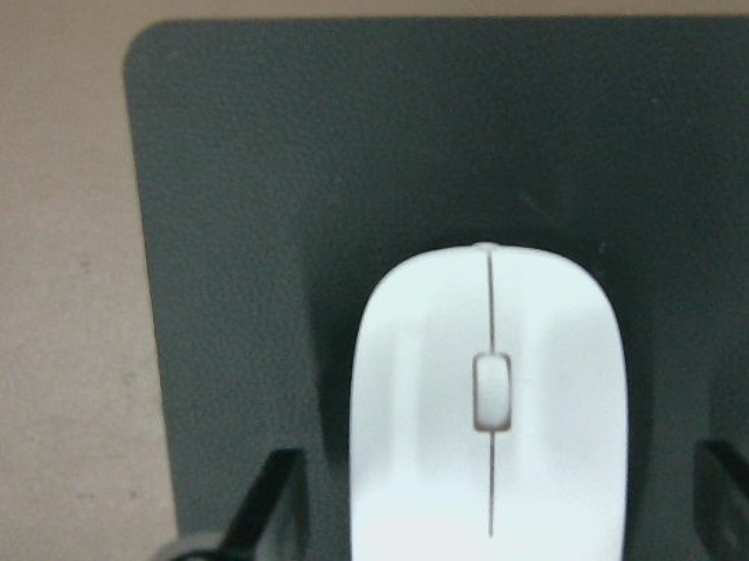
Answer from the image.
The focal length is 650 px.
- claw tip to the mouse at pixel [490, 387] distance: 40 millimetres
